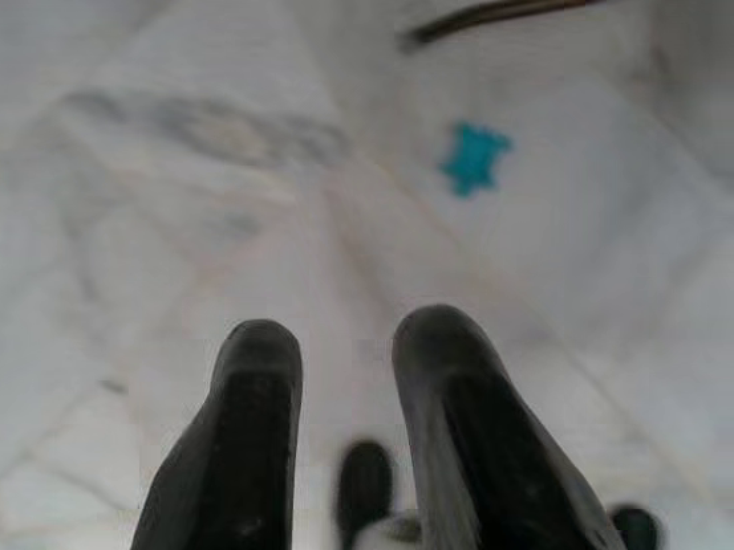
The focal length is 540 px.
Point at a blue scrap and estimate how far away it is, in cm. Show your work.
Pixel: (475, 158)
Endpoints: (449, 151), (495, 171)
Apparent size = √((495 − 449)² + (171 − 151)²) = 50 px
Physical size ≈ 6.5 cm
Depth = focal length × physical size ÷ apparent size = 540 × 6.5 ÷ 50 = 70.2 cm
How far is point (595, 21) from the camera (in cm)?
77.9
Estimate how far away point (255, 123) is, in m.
0.696
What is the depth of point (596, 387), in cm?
64.2
